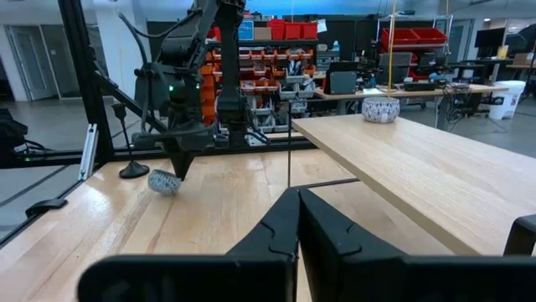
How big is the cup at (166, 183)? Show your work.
True size ≈ 6.9 cm
Edges: (148, 176), (178, 188)
Size in pixels = sqrt((178 - 148)^2 + (188 - 176)^2) = 32 px
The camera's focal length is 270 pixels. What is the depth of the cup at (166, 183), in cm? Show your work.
Distance = focal length * true size / size in pixels = 270 * 6.9 / 32 = 58.2 cm
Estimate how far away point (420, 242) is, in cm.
39.7
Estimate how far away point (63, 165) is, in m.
0.791
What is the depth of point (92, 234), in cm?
44.0
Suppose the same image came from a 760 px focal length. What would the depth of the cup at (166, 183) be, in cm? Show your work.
Distance = focal length * true size / size in pixels = 760 * 6.9 / 32 = 163.9 cm
